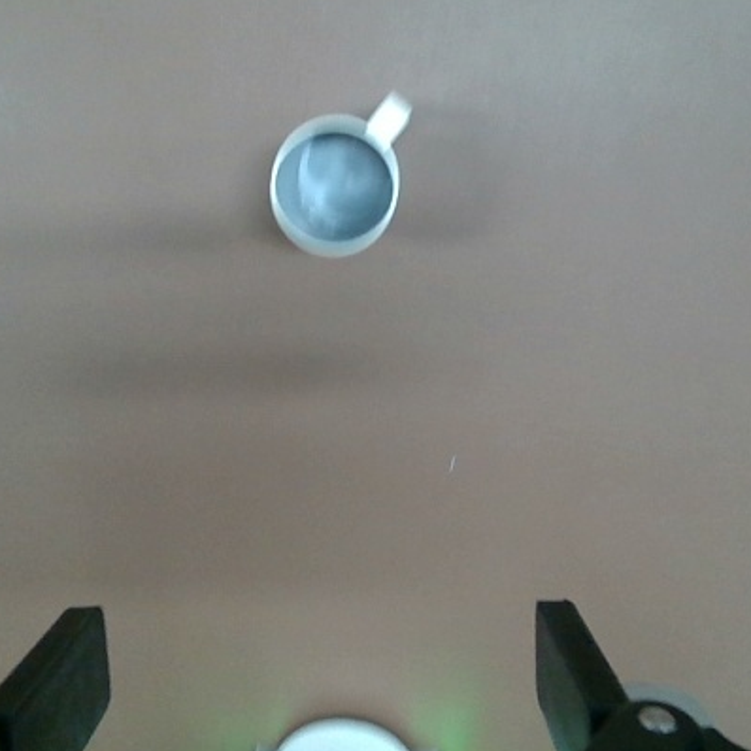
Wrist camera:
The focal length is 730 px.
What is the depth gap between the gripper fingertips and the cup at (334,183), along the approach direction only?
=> Around 0.407 m forward.
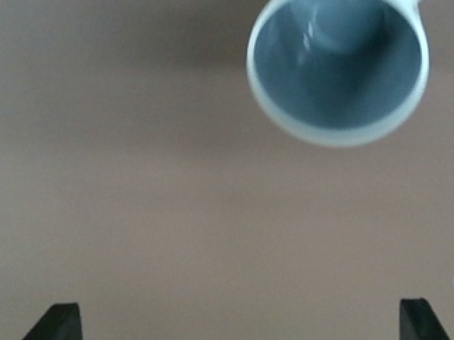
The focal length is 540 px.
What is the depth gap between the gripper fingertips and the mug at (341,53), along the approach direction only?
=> Around 0.186 m forward.
